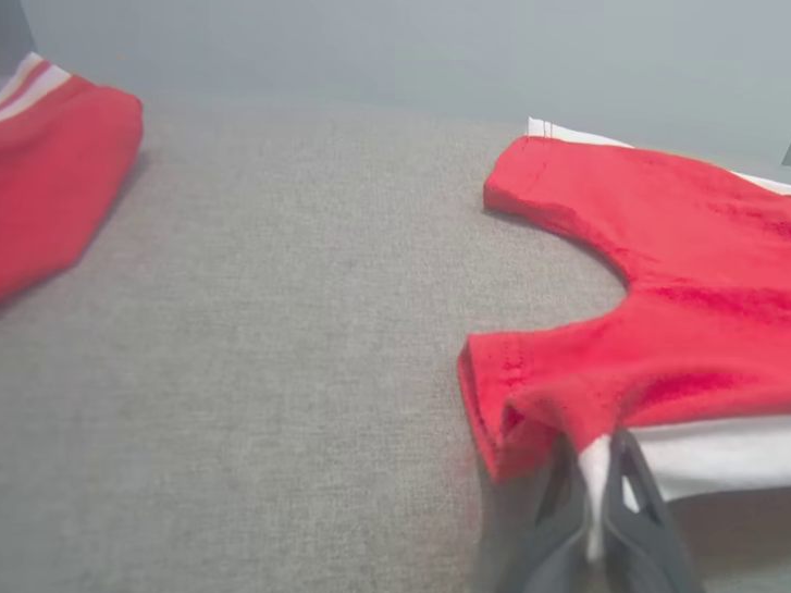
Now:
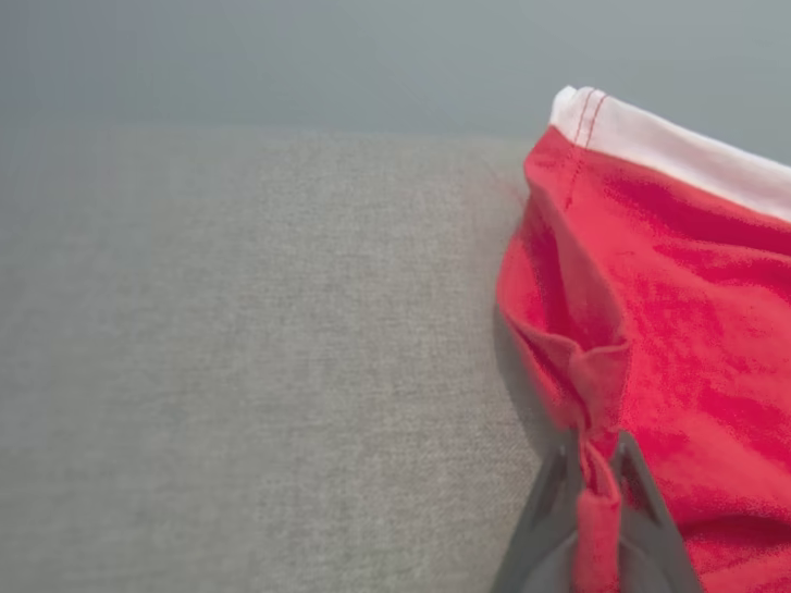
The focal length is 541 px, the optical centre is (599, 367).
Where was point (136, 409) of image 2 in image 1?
[371, 161]
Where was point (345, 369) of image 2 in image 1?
[450, 163]
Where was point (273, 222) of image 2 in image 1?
[403, 120]
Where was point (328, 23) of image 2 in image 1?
[387, 46]
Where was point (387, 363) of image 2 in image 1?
[468, 163]
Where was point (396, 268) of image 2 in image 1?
[465, 139]
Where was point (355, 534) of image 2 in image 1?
[464, 199]
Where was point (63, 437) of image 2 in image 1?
[346, 164]
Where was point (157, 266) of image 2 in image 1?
[357, 126]
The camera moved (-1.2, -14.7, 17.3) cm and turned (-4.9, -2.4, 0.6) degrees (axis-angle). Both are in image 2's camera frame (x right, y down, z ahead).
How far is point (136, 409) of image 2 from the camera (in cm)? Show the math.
Match in image 1: (371, 161)
Lens distortion: too large to triangulate
Estimated depth ≈ 11.7 cm
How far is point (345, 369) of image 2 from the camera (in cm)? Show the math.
Match in image 1: (450, 163)
Lens distortion: small
Without the rotation = (450, 163) rotated by (4.9, 2.4, -0.6) degrees = (467, 112)
Shift in y = 112 - 369 = -257 px
Pixels from centre = 112 - 367 = -255 px
Depth = (focal length · move down - pixels from centre · move ahead) / shift = (541 · (-14.7) - (-255) · 17.3) / (-257) = (-7952.7 - (-4411.5)) / (-257) = -3541.2 / (-257) = 13.8 cm
